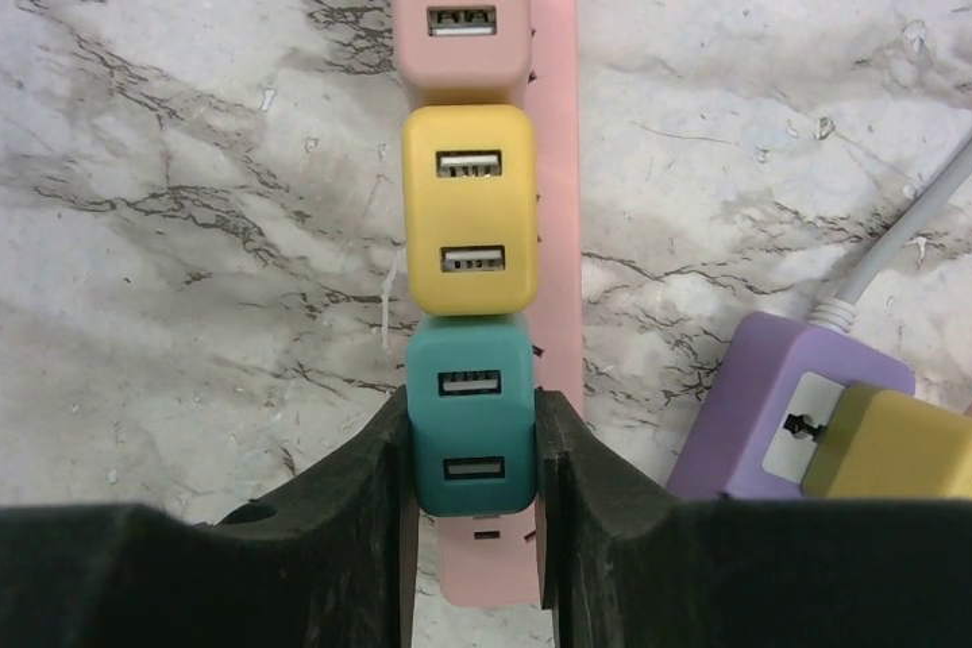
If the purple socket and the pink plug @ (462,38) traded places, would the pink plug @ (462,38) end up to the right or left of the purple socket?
right
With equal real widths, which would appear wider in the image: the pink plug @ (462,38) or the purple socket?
the pink plug
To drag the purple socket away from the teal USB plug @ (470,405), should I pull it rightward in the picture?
yes
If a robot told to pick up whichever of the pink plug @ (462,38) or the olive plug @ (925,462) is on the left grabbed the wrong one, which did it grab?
the olive plug
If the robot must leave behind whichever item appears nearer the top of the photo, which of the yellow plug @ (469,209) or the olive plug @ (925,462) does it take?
the olive plug
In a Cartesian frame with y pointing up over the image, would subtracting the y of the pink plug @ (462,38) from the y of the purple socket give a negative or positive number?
negative
